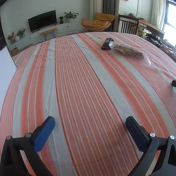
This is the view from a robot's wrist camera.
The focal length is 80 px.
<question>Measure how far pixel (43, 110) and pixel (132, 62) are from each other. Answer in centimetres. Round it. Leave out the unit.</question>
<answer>24</answer>
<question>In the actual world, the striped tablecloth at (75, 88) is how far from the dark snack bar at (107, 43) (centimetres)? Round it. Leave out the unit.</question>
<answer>19</answer>
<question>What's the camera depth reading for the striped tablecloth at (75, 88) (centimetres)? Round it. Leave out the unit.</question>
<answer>14</answer>
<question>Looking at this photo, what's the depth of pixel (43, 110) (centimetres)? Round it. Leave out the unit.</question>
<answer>12</answer>
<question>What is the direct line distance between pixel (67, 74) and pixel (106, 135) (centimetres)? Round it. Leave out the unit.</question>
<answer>14</answer>
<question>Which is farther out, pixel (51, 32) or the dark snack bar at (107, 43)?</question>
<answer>pixel (51, 32)</answer>
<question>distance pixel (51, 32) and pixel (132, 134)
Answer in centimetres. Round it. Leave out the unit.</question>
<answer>268</answer>
